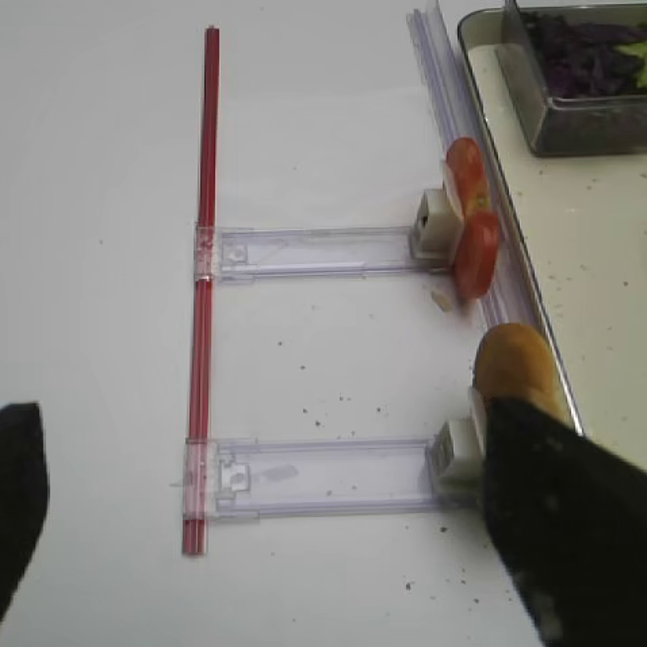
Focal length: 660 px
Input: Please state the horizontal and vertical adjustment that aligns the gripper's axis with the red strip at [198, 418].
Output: Left by 0.030 m, down by 0.102 m
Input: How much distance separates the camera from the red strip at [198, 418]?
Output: 0.318 m
